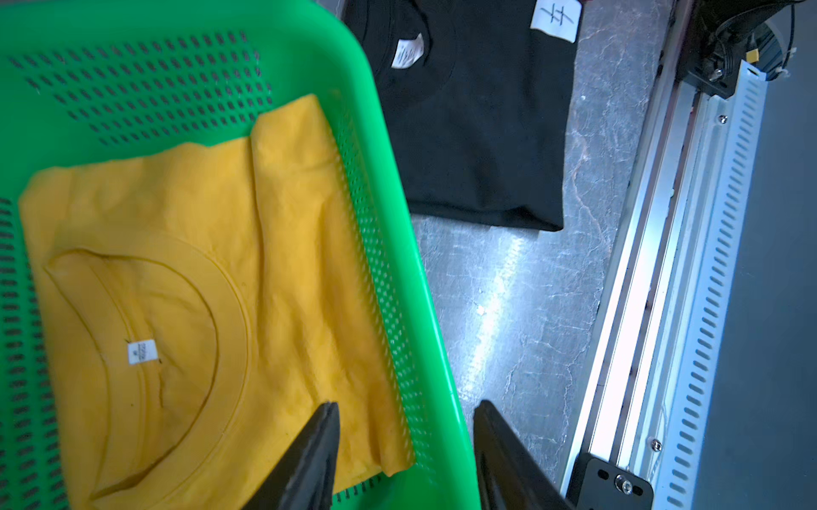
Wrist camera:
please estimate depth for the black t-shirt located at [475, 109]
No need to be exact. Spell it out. Twenty-eight centimetres
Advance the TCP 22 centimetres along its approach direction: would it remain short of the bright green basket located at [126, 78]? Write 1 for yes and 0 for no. 0
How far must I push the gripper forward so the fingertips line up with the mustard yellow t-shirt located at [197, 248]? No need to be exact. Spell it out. Fourteen centimetres
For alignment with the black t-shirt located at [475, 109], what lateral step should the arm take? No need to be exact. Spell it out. Right: seven centimetres
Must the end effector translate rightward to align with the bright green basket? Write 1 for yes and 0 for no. 0
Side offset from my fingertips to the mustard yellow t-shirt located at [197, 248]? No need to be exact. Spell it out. Left: seventeen centimetres
